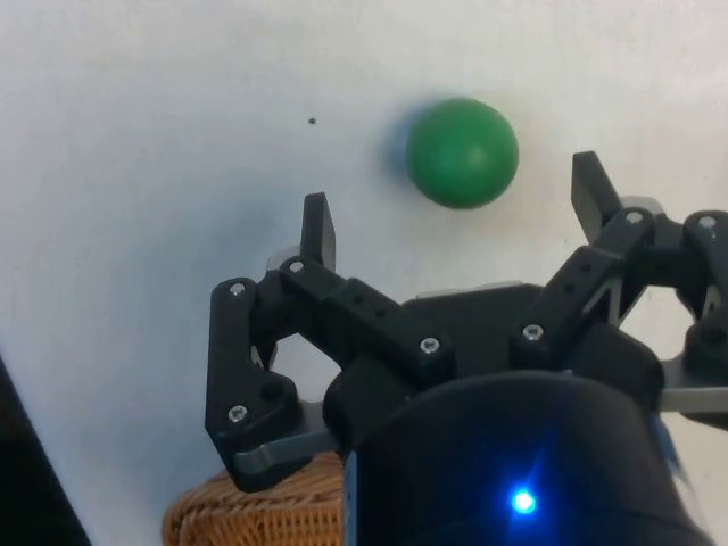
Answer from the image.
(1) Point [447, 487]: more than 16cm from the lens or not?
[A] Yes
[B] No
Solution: [B]
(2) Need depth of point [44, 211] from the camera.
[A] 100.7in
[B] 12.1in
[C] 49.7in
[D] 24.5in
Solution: [B]
